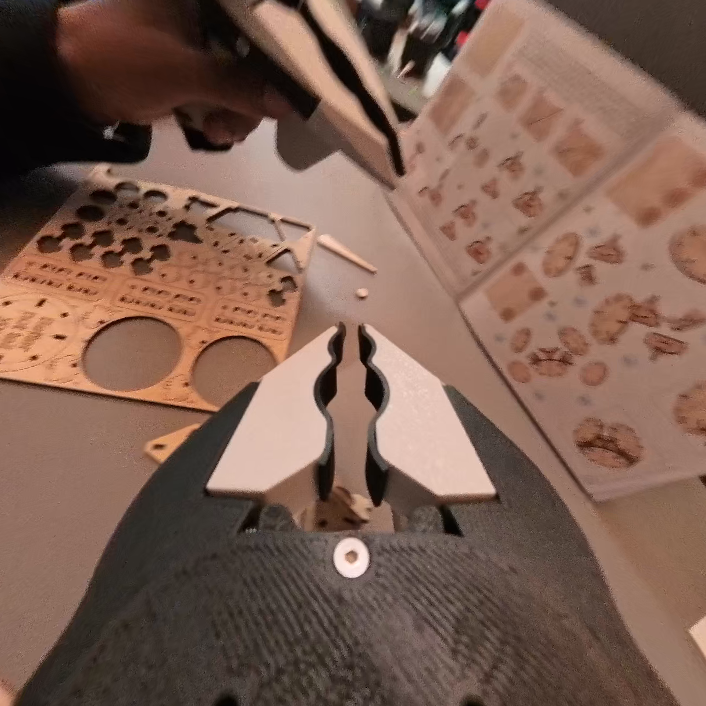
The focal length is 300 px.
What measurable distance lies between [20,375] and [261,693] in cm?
21.8

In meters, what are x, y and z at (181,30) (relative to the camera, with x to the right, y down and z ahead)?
(-0.084, -0.159, 0.146)

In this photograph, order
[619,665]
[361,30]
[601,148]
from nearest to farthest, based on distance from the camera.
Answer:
[619,665] → [601,148] → [361,30]

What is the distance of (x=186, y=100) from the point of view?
0.17 m

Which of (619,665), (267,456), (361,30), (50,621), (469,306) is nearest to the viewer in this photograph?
(619,665)

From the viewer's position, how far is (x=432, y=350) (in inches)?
9.76

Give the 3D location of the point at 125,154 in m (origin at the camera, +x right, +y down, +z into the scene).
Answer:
(-0.161, -0.140, 0.209)

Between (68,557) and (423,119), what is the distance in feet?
1.35

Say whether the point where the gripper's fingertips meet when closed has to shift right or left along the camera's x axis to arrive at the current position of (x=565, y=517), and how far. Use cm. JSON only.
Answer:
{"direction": "right", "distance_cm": 4.3}

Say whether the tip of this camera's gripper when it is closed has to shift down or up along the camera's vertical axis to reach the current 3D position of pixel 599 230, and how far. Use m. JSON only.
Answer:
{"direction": "up", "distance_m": 0.067}

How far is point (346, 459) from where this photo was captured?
0.19 metres

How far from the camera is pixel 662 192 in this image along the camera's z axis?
174 millimetres

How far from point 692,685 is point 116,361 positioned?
402 millimetres

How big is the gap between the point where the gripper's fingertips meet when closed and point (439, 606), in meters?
0.12

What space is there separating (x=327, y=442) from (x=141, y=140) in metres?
0.27

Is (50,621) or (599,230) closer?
(50,621)

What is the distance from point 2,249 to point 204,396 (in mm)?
170

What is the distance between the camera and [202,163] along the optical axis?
0.924ft

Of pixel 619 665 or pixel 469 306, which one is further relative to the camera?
pixel 469 306

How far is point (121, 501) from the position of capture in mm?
152

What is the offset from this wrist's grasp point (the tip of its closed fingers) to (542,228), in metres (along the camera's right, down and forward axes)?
(0.143, -0.079, 0.070)

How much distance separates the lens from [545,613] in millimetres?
44

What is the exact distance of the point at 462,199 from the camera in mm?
266

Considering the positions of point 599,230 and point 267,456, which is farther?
point 599,230

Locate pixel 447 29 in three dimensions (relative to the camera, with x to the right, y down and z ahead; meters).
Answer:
(0.147, -0.501, 0.459)

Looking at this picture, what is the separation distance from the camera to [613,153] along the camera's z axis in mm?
188

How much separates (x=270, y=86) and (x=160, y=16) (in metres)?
0.06
